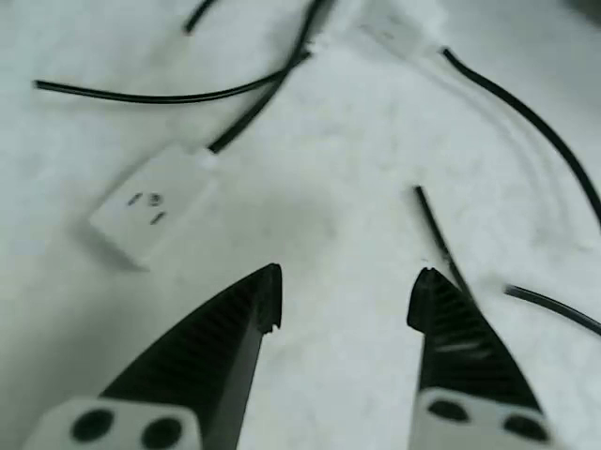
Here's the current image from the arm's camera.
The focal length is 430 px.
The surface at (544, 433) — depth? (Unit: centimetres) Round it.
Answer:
7
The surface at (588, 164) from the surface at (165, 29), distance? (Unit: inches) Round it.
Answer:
9
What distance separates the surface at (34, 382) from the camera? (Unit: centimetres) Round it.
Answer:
17
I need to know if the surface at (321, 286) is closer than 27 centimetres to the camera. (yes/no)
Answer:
yes
